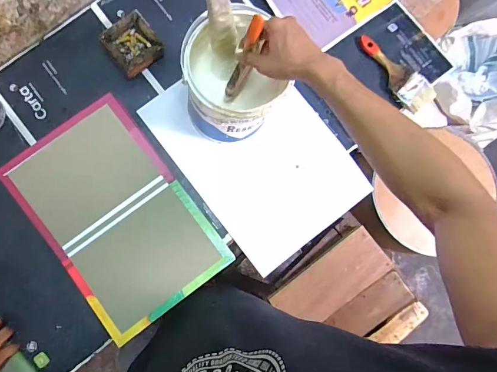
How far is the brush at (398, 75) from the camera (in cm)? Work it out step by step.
Edges: (362, 35), (418, 110)
Physical size parallel to the image plane ≈ 21.0 cm
Size in pixels = sqrt((418 - 362)^2 + (110 - 35)^2) = 94 px
Focal length ≈ 340 px
Depth = focal length * physical size / size in pixels = 340 * 21.0 / 94 = 76.0 cm
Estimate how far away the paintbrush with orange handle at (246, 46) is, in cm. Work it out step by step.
Edges: (261, 15), (231, 101)
Physical size parallel to the image plane ≈ 14.6 cm
Size in pixels = sqrt((261 - 231)^2 + (101 - 15)^2) = 91 px
Depth = focal length * physical size / size in pixels = 340 * 14.6 / 91 = 54.5 cm
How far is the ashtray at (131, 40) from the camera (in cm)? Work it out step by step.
Edges: (115, 22), (148, 66)
Physical size parallel to the image plane ≈ 12.1 cm
Size in pixels = sqrt((148 - 115)^2 + (66 - 22)^2) = 55 px
Depth = focal length * physical size / size in pixels = 340 * 12.1 / 55 = 74.8 cm
